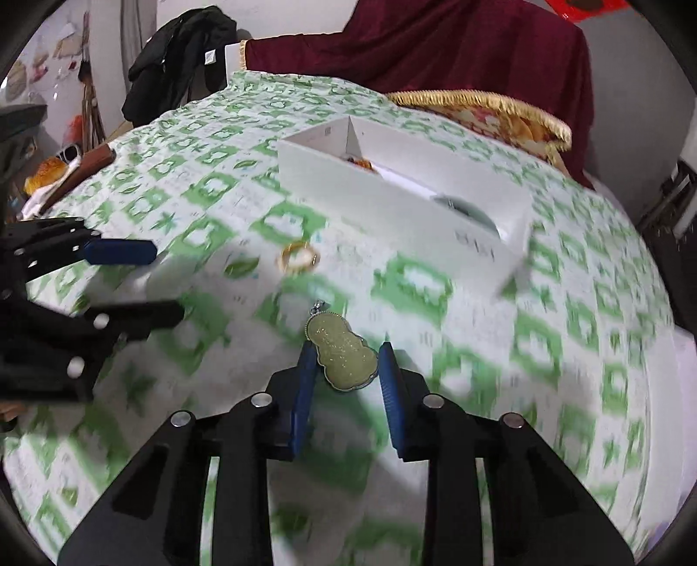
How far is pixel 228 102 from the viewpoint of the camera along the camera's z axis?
393mm

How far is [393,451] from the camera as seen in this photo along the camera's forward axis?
10.0cm

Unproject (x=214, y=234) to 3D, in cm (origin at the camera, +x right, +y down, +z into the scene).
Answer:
(-9.3, -3.5, 17.0)

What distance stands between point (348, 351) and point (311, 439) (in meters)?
0.045

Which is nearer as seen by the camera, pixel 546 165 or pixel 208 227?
pixel 208 227

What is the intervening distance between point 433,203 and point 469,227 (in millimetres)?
24

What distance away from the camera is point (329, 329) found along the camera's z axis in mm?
133

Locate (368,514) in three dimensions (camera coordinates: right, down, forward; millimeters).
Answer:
(9, 95, 80)

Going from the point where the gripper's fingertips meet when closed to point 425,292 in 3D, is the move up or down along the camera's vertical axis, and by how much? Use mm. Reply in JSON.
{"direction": "up", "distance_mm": 32}

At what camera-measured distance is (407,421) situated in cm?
7.1

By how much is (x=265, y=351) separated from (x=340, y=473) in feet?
0.224

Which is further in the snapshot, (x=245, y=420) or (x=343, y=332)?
(x=343, y=332)

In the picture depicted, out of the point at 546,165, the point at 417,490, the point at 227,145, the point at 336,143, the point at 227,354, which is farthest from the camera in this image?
the point at 546,165

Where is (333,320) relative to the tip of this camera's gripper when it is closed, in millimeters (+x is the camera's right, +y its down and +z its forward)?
(-8, -18, 8)

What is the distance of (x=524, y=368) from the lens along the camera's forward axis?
0.126 m

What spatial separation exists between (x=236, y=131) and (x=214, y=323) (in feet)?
0.905

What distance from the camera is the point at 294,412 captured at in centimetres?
7.4

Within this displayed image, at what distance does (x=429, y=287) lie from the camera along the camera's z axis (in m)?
0.158

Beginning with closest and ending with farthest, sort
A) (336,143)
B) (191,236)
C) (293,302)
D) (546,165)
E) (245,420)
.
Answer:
(245,420)
(293,302)
(191,236)
(336,143)
(546,165)

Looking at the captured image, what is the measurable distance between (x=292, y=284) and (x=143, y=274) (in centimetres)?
10.7

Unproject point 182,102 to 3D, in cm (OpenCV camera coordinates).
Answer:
(-62.9, -69.7, 70.0)

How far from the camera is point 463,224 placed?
0.135 m

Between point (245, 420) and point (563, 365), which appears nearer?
point (245, 420)

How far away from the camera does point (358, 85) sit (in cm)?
40.5

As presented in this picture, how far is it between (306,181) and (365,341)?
0.412 feet

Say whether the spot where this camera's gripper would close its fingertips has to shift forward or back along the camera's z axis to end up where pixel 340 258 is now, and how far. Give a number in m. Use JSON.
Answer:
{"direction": "forward", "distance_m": 0.036}

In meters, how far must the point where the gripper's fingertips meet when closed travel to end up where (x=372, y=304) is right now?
0.034
